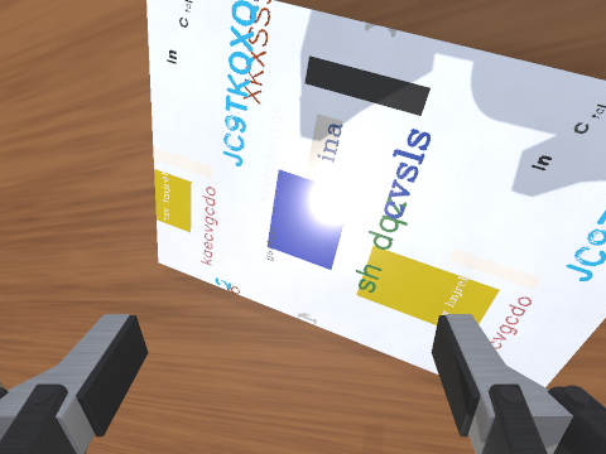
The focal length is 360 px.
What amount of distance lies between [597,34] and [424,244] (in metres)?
0.10

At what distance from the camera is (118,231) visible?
0.26 meters

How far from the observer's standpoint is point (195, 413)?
1.128 ft

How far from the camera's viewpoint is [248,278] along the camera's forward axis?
22.6cm

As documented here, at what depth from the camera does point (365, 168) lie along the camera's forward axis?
0.17m

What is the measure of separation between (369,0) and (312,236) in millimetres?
112

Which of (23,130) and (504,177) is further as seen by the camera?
(23,130)

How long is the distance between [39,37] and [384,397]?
30.7cm

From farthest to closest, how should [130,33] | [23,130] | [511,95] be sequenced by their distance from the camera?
[23,130], [130,33], [511,95]

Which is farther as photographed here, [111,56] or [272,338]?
[272,338]

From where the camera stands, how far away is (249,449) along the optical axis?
0.34m

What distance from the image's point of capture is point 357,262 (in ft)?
0.63

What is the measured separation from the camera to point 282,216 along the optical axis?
196 millimetres

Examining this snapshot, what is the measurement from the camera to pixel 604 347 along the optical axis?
173 millimetres

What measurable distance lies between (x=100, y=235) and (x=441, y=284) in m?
0.24

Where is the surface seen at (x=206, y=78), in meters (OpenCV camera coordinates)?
(-0.046, -0.071, 0.176)

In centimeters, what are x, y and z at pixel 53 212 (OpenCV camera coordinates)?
(-18.6, -1.1, 28.0)
